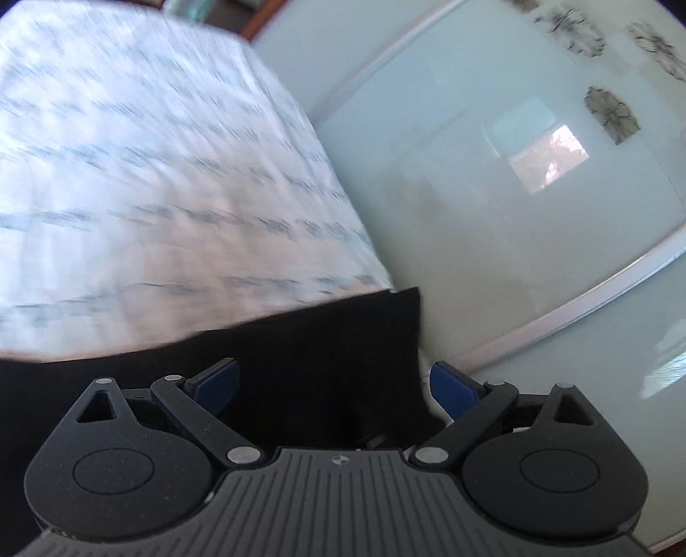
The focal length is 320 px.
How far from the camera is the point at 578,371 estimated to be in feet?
1.639

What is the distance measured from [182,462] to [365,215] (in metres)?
0.708

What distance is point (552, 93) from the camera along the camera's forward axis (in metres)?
0.450

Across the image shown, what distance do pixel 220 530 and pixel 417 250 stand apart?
65.0 centimetres

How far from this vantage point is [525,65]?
46.8 cm

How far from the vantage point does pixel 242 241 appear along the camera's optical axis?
247 mm

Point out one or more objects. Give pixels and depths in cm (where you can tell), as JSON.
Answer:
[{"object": "bed", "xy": [150, 193], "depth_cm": 20.0}, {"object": "pale glass wardrobe door", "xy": [515, 193]}, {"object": "pants", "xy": [300, 360], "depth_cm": 23.1}]

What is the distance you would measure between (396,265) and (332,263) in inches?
15.50

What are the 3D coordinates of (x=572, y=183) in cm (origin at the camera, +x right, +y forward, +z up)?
(43.8, 46.3, 19.5)

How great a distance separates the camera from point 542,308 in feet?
1.727

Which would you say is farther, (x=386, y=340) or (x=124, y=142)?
(x=386, y=340)

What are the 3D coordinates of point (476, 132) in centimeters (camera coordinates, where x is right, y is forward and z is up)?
(27.5, 55.2, 31.3)

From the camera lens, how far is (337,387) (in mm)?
244

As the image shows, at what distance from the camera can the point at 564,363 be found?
51.9 cm

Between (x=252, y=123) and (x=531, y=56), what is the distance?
0.607 meters

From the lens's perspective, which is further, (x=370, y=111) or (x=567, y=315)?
(x=370, y=111)

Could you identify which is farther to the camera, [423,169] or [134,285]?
[423,169]

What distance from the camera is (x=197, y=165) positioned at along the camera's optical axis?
0.247 meters
